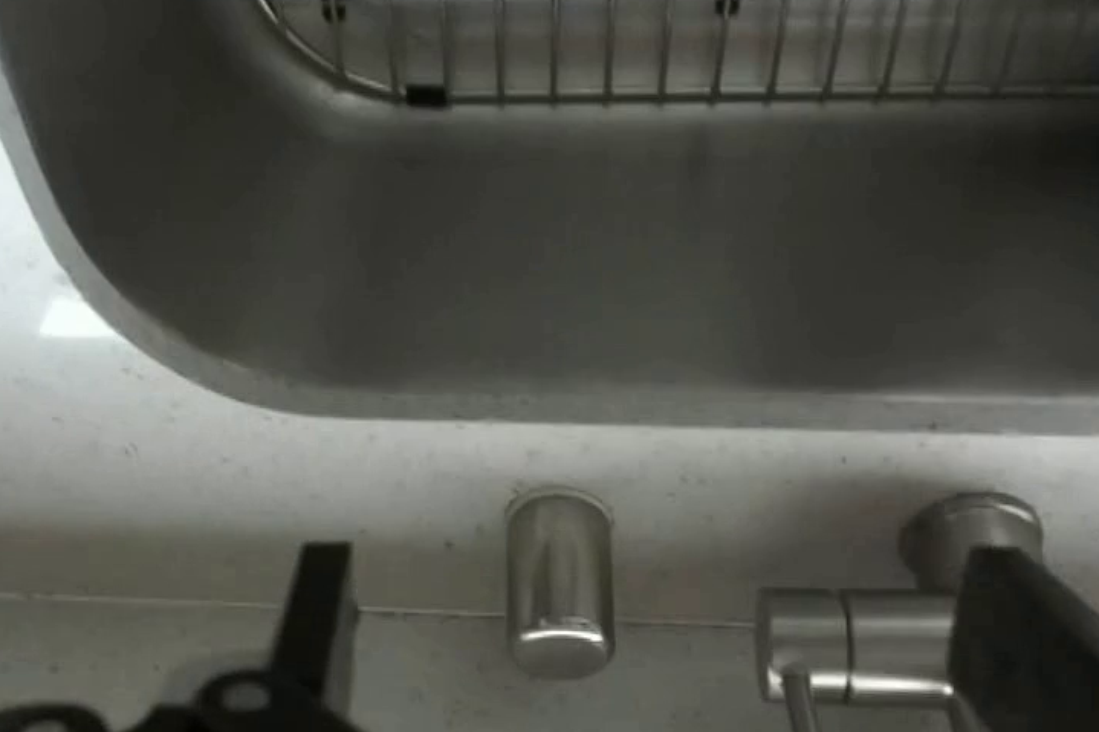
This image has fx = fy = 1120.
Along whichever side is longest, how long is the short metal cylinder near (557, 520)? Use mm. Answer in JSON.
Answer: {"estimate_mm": 77}
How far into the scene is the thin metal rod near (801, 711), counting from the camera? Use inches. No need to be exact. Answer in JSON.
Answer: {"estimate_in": 16}
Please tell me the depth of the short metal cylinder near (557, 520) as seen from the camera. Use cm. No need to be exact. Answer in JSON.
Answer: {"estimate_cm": 46}
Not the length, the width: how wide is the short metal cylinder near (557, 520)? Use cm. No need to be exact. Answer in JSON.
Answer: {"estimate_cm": 4}
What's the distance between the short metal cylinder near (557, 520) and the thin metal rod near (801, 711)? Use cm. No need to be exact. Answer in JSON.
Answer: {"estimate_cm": 12}
